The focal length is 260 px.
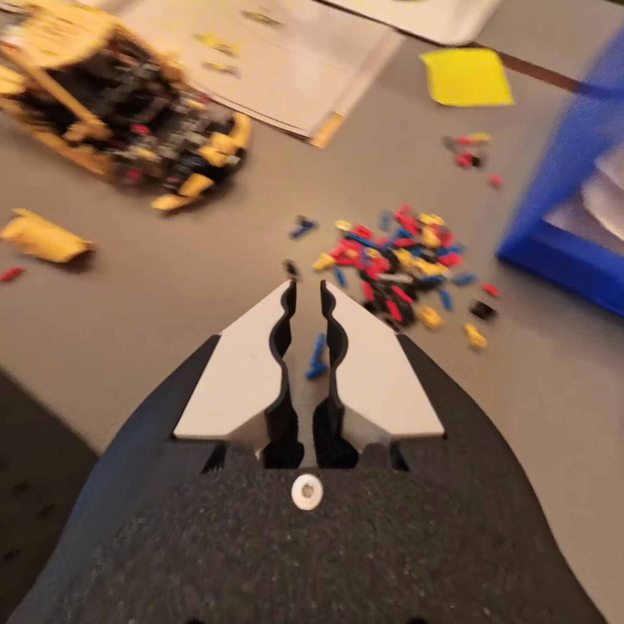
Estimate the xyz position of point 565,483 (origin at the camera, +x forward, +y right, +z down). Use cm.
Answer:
(16.4, 15.9, 10.8)

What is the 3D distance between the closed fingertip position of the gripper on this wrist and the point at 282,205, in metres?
0.11

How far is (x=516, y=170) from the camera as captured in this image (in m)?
0.24

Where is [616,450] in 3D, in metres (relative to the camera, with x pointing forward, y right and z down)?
(0.170, 0.197, 0.090)

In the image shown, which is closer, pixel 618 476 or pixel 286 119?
pixel 618 476

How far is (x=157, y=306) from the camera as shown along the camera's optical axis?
20.0 cm

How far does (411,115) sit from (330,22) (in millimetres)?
163

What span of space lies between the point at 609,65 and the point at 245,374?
33.5 centimetres

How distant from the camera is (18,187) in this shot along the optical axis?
0.23 meters

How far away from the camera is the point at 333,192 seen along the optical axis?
232 millimetres

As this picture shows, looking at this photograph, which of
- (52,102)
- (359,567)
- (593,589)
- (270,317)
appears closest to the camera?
(359,567)

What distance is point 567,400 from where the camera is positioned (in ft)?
0.59

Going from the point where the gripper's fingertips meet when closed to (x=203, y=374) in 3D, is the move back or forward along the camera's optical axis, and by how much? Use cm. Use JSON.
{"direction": "back", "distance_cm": 7.3}

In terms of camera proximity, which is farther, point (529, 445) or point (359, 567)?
point (529, 445)

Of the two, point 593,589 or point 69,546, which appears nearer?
point 69,546

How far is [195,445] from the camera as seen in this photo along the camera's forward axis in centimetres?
6.2

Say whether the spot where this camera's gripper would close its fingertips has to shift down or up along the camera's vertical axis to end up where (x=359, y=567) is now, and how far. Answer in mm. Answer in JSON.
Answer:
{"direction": "down", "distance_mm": 55}

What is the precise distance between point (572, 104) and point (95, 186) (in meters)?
0.45

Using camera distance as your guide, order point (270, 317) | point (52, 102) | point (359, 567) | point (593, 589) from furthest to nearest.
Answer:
point (52, 102) → point (593, 589) → point (270, 317) → point (359, 567)

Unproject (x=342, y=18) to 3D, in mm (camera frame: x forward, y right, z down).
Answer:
(303, 36, -340)

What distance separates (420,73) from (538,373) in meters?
0.31

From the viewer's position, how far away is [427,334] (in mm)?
193

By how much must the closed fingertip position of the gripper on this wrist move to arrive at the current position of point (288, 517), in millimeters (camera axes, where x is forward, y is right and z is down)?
(-106, -3, 51)

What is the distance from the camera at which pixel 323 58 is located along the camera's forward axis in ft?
0.93

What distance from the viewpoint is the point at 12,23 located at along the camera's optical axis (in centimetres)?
30.3

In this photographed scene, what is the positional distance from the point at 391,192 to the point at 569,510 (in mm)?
253

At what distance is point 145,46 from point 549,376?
0.40 metres
